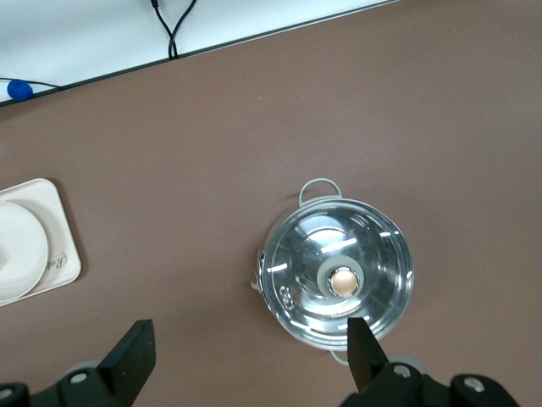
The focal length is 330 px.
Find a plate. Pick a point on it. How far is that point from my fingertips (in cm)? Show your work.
Where the fingertips would meet: pixel (251, 324), depth ≈ 16.4 cm
Plate: pixel (23, 237), depth ≈ 65.7 cm
Ahead = object depth − fingertip depth = 65.7 − 16.4 = 49.3 cm
Right of the fingertips ≈ -49.5 cm
Down from the fingertips ≈ 0.7 cm
Straight-line distance = √(ahead² + right² + down²) = √(49.3² + (-49.5)² + 0.7²) = 69.9 cm
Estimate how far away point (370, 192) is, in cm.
64.7
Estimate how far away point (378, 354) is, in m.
0.115
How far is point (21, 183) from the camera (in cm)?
66.1
